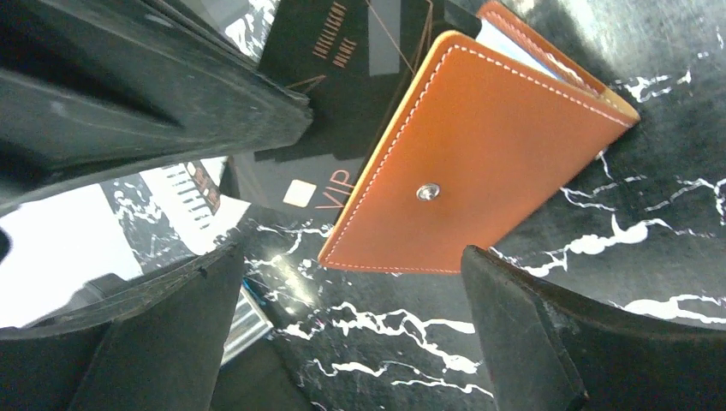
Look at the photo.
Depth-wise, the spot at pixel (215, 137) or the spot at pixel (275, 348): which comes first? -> The spot at pixel (215, 137).
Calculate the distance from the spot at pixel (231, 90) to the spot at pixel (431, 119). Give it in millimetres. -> 56 mm.
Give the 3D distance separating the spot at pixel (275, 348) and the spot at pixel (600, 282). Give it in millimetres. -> 301 mm.
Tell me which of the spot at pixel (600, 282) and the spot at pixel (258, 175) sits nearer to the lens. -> The spot at pixel (258, 175).
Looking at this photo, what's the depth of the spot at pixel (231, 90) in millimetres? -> 98 mm.
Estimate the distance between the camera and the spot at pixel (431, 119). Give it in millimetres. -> 107 mm.
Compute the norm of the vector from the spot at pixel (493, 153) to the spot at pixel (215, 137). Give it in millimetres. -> 89 mm.
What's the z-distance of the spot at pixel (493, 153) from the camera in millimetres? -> 124 mm.
